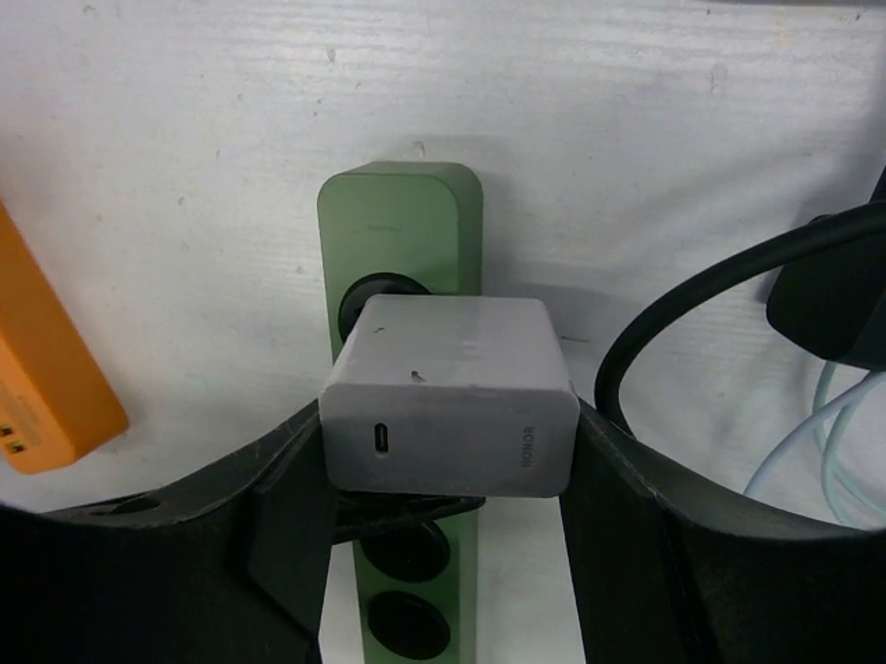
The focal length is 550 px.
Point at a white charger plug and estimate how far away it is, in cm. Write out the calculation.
Location: (447, 397)
Edge pixels: (323, 392), (576, 398)
Apparent span = sqrt((576 - 323)**2 + (398 - 392)**2) = 253 px
Real span ~ 5.3 cm
Distance from the camera = focal length * real span / apparent span = 550 * 5.3 / 253 = 11.5 cm
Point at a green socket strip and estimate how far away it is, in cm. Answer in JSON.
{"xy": [395, 217], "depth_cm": 16.0}
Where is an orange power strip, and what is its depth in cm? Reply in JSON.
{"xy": [60, 407], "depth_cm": 23.9}
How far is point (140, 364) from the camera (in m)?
0.251
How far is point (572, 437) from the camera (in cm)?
11.9
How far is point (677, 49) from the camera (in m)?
0.149
